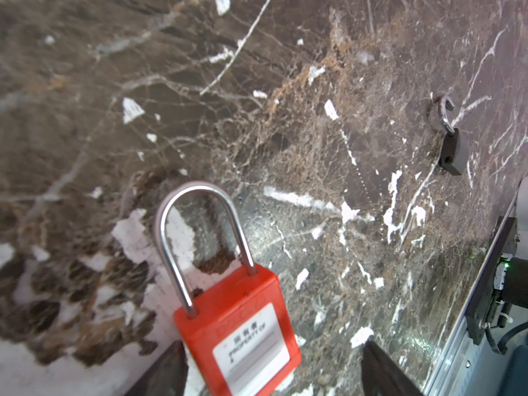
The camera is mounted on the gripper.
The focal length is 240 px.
What's the actual width across the padlock at (233, 324)? In cm, please. Just the number. -> 4.0
Please, the length of the padlock at (233, 324)? In cm, please. Just the number. -> 8.6
the depth at the padlock at (233, 324)? In cm, please. Just the number. -> 8.8
